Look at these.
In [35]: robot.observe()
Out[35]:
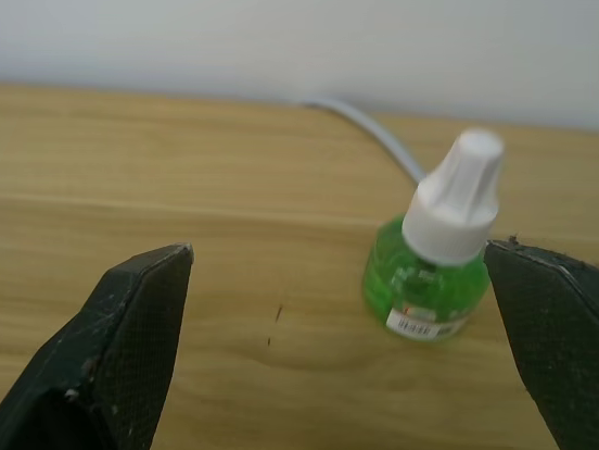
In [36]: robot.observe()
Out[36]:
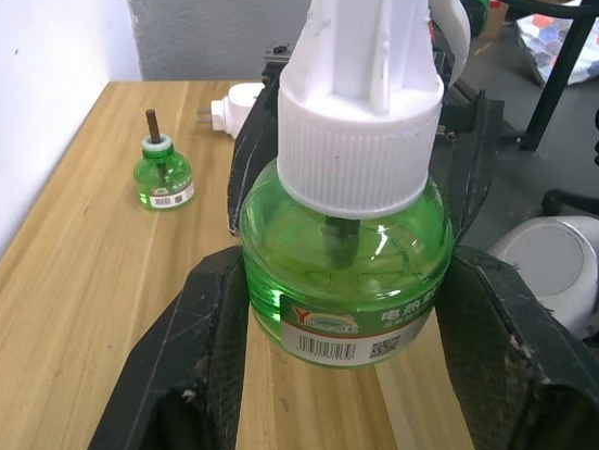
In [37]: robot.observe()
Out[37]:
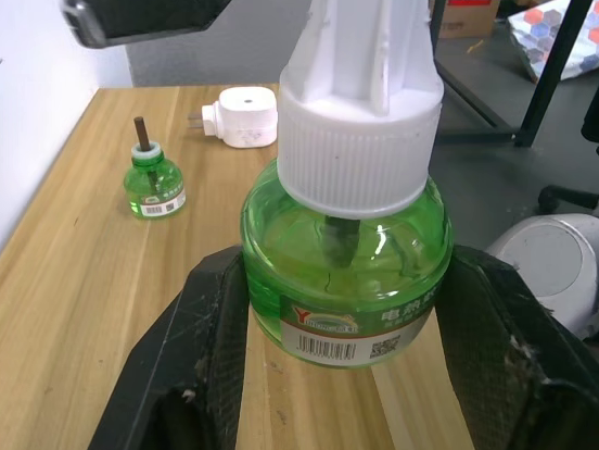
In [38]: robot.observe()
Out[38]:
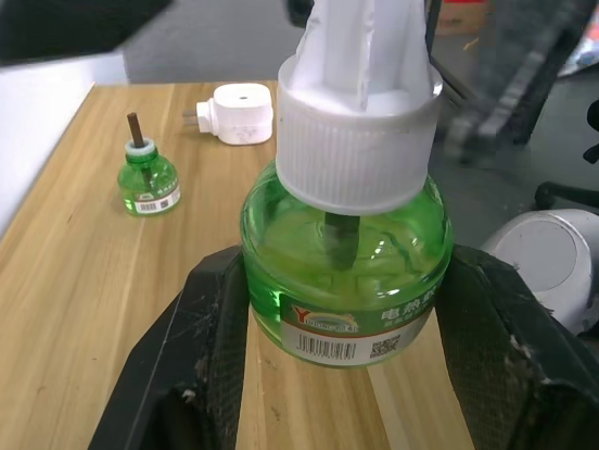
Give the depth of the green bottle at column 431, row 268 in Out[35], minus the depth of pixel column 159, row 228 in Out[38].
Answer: -17.1 centimetres
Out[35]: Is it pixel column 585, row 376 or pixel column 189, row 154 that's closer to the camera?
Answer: pixel column 585, row 376
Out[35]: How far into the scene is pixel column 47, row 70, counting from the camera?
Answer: 28.7 centimetres
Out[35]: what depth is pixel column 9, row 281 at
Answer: 17.2 centimetres
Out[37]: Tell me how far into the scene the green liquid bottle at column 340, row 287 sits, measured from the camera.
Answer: 7.5 centimetres
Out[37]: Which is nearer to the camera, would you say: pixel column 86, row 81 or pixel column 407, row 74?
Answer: pixel column 407, row 74
